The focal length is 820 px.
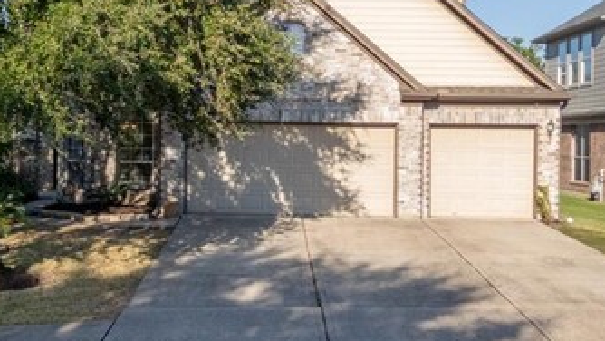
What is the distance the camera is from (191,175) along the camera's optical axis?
1825 cm

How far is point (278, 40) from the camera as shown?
1204cm

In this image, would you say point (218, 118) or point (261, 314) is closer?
point (261, 314)

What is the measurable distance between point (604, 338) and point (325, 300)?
3.38 m

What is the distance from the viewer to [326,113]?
1810cm

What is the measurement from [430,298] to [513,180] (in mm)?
8398

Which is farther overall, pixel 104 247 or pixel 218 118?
pixel 104 247

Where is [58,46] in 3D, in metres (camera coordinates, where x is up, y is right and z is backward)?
(1.38, -2.72, -8.93)

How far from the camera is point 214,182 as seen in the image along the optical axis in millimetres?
18320

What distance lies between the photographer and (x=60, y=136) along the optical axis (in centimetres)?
968

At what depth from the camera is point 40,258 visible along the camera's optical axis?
532 inches

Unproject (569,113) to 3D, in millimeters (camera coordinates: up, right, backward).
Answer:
(1933, 8907, -28252)

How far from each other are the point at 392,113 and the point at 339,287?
23.8 ft

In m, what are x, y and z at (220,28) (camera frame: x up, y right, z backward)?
(1.95, -1.13, -11.13)

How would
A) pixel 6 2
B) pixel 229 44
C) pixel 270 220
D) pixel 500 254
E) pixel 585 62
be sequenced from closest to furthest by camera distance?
1. pixel 6 2
2. pixel 229 44
3. pixel 500 254
4. pixel 270 220
5. pixel 585 62

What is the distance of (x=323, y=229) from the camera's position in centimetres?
1659

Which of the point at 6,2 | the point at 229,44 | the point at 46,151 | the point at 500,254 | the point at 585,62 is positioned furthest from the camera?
the point at 585,62

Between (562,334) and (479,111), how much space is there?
960 centimetres

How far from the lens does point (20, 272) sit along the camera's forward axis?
1225cm

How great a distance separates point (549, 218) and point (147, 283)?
10134 millimetres

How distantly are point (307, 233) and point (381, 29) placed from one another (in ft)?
19.4

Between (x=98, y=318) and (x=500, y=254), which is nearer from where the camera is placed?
(x=98, y=318)

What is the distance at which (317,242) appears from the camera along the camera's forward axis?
49.9 ft
